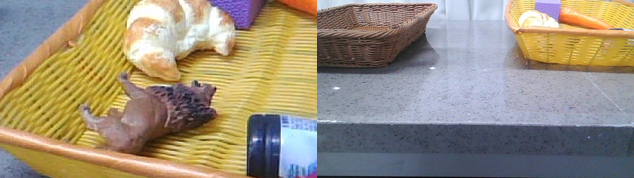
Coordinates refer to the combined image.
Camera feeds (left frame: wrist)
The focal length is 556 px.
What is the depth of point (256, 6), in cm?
52.7
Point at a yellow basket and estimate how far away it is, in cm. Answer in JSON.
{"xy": [59, 143], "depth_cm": 31.2}
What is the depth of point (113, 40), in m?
0.492
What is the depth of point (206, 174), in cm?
27.7
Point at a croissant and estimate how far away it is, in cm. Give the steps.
Position in the image: (172, 33)
Edges: (125, 33), (233, 44)
Apparent span = sqrt((233 - 125)**2 + (44 - 33)**2) = 109 px
True span ~ 9.5 cm
Depth = focal length * true span / apparent span = 556 * 9.5 / 109 = 48.5 cm
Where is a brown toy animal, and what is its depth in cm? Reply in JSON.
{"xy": [151, 112], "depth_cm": 38.0}
